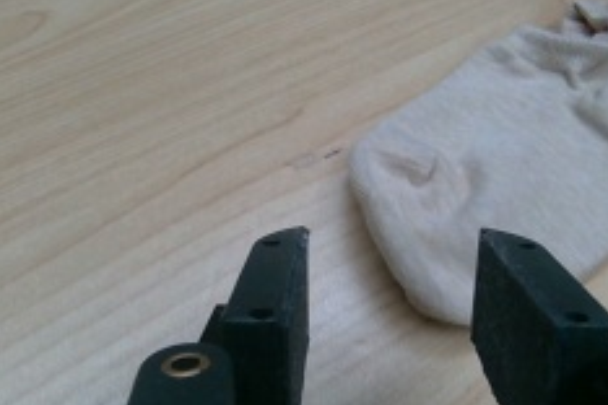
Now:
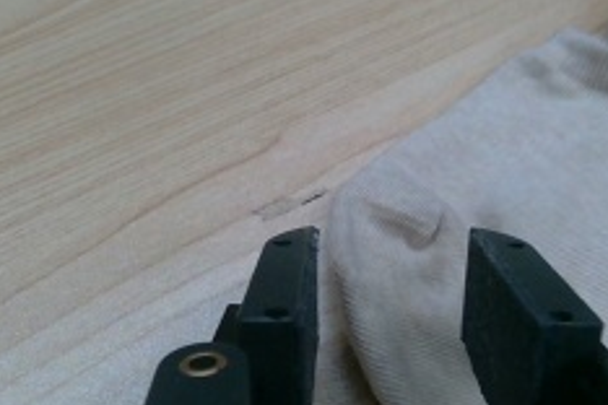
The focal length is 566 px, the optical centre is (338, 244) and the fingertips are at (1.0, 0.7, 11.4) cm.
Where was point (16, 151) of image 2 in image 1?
[89, 122]
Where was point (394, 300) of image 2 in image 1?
[403, 221]
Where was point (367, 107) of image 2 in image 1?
[370, 86]
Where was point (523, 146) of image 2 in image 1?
[494, 112]
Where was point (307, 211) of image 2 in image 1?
[330, 162]
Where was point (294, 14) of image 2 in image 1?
[304, 17]
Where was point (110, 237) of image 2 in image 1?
[174, 184]
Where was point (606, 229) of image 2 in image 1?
[560, 170]
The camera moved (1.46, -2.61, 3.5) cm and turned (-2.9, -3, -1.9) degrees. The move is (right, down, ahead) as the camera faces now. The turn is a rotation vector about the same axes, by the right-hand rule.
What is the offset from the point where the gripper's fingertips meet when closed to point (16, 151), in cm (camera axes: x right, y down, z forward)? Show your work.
Match in image 1: (89, 122)
Lens distortion: small
Corrected for the turn = (89, 122) rotated by (2.9, 3, 1.9) degrees = (125, 87)
Disparity in x = 125 - 16 = 109 px
Pixels from centre = 125 - 338 = -213 px
Depth = (focal length * move right - pixels from centre * move ahead) / disparity = (566 * 1.46 - (-213) * 3.5) / 109 = (826.36 - (-745.5)) / 109 = 1571.86 / 109 = 14.4 cm
Right of the camera = (x - centre x) * depth / focal length = (16 - 338) * 14.4 / 566 = -8.2 cm
Down from the camera = (y - centre y) * depth / focal length = (151 - 244) * 14.4 / 566 = -2.4 cm
From the fingertips = (right, down, depth) - fingertips = (-8.2, -2.4, 14.4) - (1.0, 0.7, 11.4) = (-9.2, -3.1, 3.0) cm
Between the fingers? no
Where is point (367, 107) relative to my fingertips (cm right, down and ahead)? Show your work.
Match in image 1: (370, 86)
Lens distortion: small
Corrected for the turn = (370, 86) rotated by (2.9, 3, 1.9) degrees = (406, 56)
Disparity in y = 56 - 107 = -51 px
Pixels from centre = 56 - 244 = -188 px
Depth = (focal length * move down - pixels from centre * move ahead) / disparity = (566 * (-2.61) - (-188) * 3.5) / (-51) = (-1477.26 - (-658)) / (-51) = -819.26 / (-51) = 16.1 cm
Right of the camera = (x - centre x) * depth / focal length = (367 - 338) * 16.1 / 566 = 0.8 cm
Down from the camera = (y - centre y) * depth / focal length = (107 - 244) * 16.1 / 566 = -3.9 cm
From the fingertips = (right, down, depth) - fingertips = (0.8, -3.9, 16.1) - (1.0, 0.7, 11.4) = (-0.2, -4.6, 4.7) cm
Between the fingers? no
